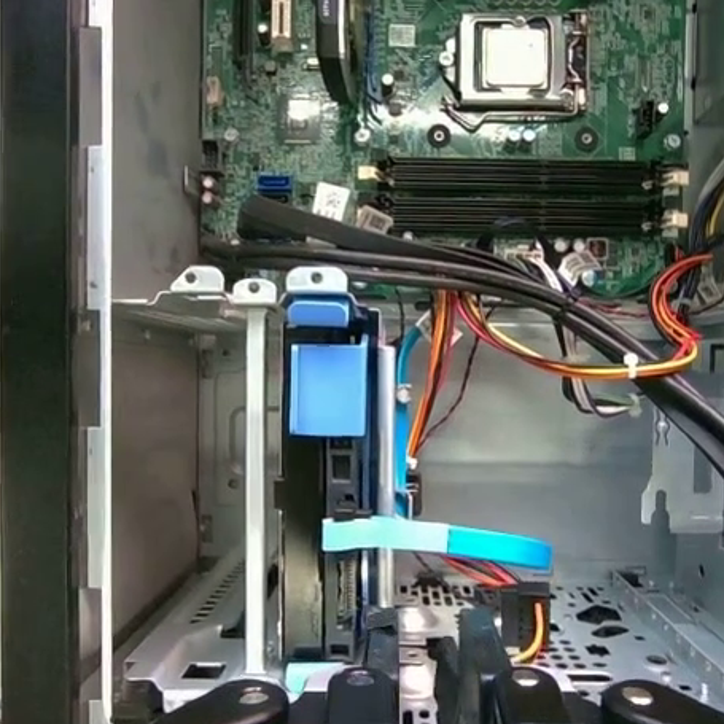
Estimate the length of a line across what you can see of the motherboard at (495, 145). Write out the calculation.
True span ~ 24.2 cm
Edge pixels: (203, 141), (683, 148)
Apparent span = sqrt((683 - 203)**2 + (148 - 141)**2) = 480 px
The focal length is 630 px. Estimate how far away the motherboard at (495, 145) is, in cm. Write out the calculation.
Depth = focal length * true span / apparent span = 630 * 24.2 / 480 = 31.8 cm
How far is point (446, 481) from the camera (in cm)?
33.8
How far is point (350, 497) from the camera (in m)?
0.19
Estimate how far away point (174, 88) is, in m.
0.28
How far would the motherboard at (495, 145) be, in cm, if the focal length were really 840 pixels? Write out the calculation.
Depth = focal length * true span / apparent span = 840 * 24.2 / 480 = 42.4 cm
